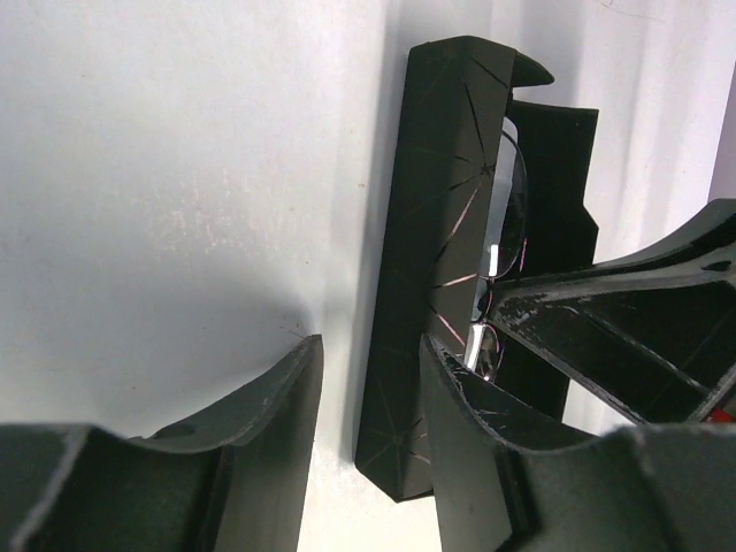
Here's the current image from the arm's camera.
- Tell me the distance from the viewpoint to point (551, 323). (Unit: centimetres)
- 17.2 cm.
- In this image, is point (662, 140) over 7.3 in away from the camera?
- Yes.
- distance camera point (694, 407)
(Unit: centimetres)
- 16.3 cm.
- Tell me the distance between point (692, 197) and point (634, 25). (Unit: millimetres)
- 280 mm.
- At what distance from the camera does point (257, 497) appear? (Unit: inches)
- 2.7 in.
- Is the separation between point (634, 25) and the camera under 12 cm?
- No.
